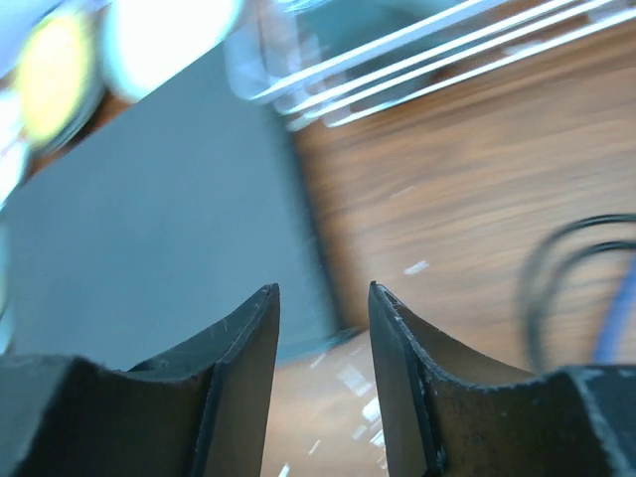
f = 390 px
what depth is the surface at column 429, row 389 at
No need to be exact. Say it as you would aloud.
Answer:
six centimetres
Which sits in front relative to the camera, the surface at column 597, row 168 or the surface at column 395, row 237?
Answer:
the surface at column 597, row 168
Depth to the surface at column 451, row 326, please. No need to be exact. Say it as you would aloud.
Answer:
twenty-nine centimetres
